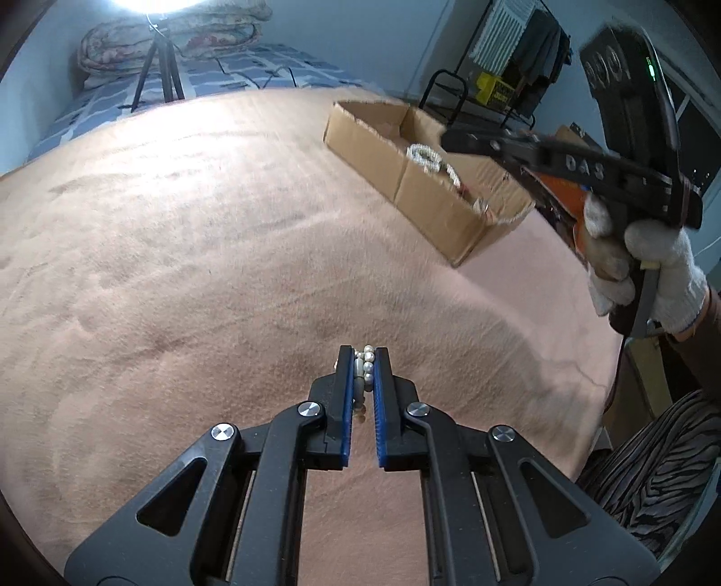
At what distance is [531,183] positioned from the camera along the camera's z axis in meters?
1.451

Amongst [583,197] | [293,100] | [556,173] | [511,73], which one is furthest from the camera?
[511,73]

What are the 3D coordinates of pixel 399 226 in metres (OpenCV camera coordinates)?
(0.040, -0.061, 0.286)

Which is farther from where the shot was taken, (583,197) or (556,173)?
(583,197)

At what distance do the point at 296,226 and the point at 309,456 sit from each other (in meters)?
0.211

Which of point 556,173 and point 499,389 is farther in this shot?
point 499,389

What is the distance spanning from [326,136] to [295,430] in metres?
0.365

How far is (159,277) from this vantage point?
0.580 ft

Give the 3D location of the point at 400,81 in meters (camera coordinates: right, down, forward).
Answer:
(0.313, -1.603, 1.760)

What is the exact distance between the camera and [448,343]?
22.1 cm

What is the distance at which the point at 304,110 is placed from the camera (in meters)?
0.411

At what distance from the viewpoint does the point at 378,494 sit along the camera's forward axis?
14.0cm

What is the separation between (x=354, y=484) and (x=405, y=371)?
0.090 meters

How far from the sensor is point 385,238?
27.0 centimetres

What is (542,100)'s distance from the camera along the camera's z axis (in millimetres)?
2186

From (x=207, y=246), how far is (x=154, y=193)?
0.107 metres

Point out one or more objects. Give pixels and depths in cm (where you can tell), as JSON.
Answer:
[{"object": "white knitted glove", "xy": [675, 276]}, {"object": "tan fleece blanket", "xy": [203, 253], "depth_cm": 20.2}]

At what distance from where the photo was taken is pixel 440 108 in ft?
6.132
